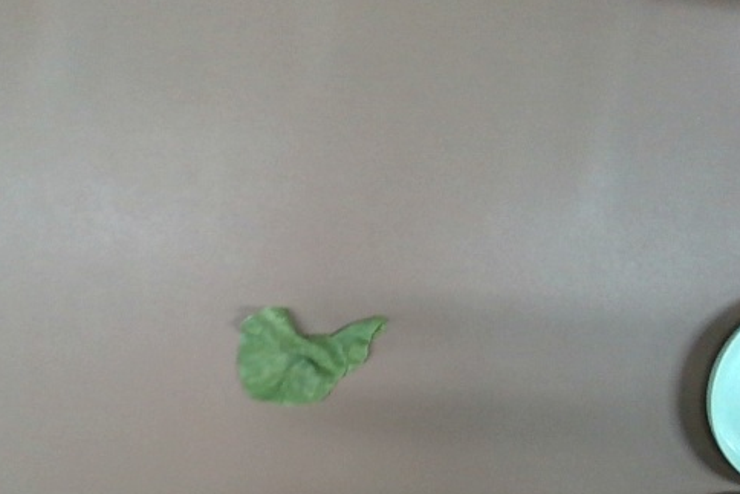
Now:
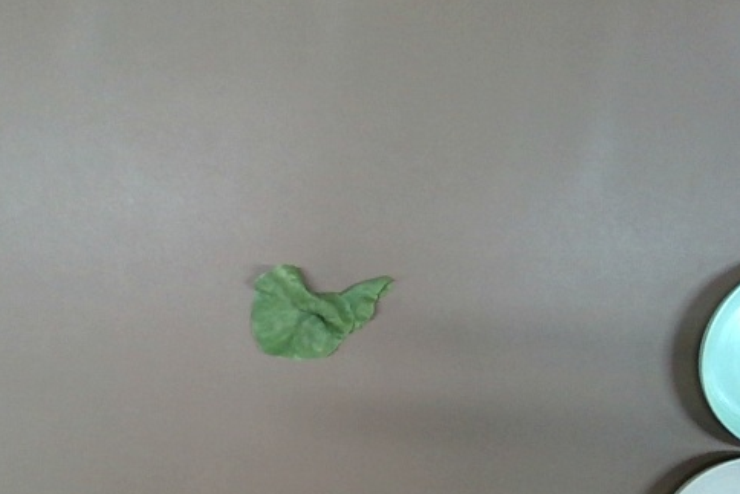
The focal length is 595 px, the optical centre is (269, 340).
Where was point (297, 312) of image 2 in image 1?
[286, 356]
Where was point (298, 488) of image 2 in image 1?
out of view
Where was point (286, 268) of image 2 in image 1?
[274, 310]
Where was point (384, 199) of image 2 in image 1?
[376, 235]
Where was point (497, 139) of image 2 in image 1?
[494, 171]
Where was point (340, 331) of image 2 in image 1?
[332, 375]
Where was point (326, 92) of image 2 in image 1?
[313, 123]
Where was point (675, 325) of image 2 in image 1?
[680, 361]
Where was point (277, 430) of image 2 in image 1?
[267, 479]
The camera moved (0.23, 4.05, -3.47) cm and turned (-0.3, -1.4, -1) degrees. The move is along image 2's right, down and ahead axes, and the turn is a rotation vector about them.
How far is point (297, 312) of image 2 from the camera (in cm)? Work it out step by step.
In image 1: (286, 356)
Lens distortion: small
Without the rotation = (286, 356) rotated by (0.3, 1.4, 1) degrees = (300, 353)
Parallax in y = 353 - 312 = 41 px
Pixels from centre = 353 - 340 = 13 px
Depth = (focal length * move down - pixels from centre * move ahead) / parallax = (595 * 4.05 - 13 * (-3.47)) / 41 = (2409.75 - (-45.11)) / 41 = 2454.86 / 41 = 59.9 cm
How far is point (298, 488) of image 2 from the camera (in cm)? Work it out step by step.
In image 1: out of view, so can't triangulate
Estimated depth ≈ 63.5 cm
